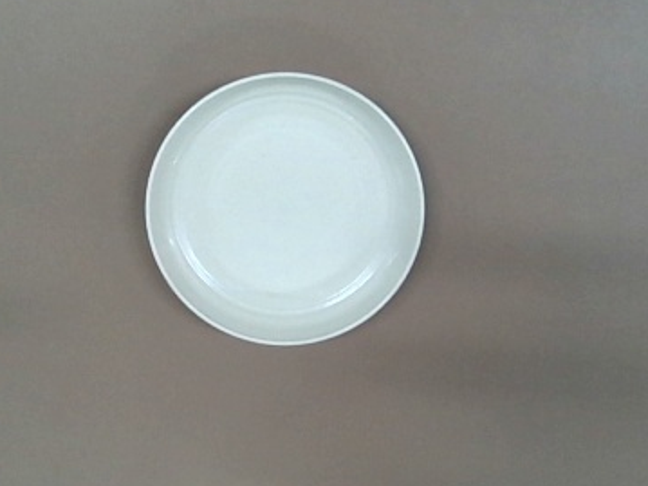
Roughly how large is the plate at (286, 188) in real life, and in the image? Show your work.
True size ~ 19.8 cm
Edges: (147, 208), (423, 208)
Size in the image = 423 - 147 = 276 px
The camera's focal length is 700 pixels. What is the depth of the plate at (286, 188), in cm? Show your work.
Depth = focal length * true size / size in the image = 700 * 19.8 / 276 = 50.2 cm
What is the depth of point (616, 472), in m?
0.587
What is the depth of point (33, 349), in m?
0.553
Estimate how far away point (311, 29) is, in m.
0.486
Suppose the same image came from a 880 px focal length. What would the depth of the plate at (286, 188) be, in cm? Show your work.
Depth = focal length * true size / size in the image = 880 * 19.8 / 276 = 63.1 cm
